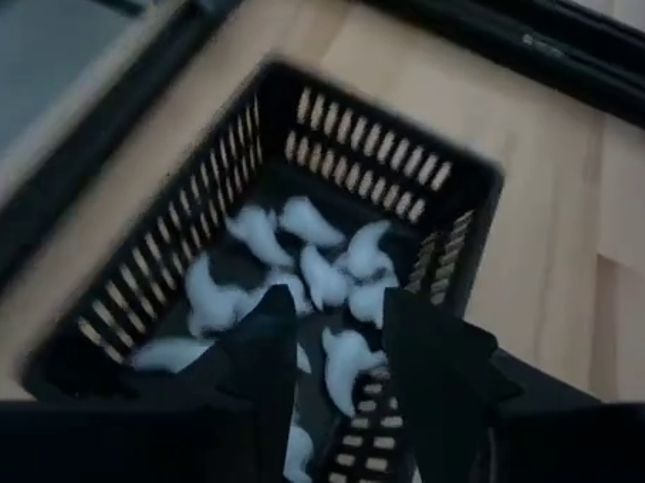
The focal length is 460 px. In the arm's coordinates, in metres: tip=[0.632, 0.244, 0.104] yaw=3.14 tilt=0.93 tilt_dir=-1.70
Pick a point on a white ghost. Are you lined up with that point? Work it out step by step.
White ghost: pixel (303, 222)
Going straight down, the gripper lands at: (298, 395)
Gap right in the image ≈ 0.000 m
Gap up in the image ≈ 0.076 m
Image right, in the arm's axes = (cos(yaw), sin(yaw)) = (cos(3.14), sin(3.14)) = (-1.000, 0.002)
Image up, in the arm's axes = (-sin(yaw), cos(yaw)) = (-0.002, -1.000)
Move = gap right * image right + gap up * image up = 0.000 * (-1.000, 0.002) + 0.076 * (-0.002, -1.000) = (0.000, -0.076) m
Target = tip + move = (0.632, 0.244) + (0.000, -0.076) = (0.632, 0.168) m
Length of the move = sqrt(0.000^2 + (-0.076)^2) = 0.076 m
Lined up (within 0.02 m)? 0.076 >= 0.02, so no
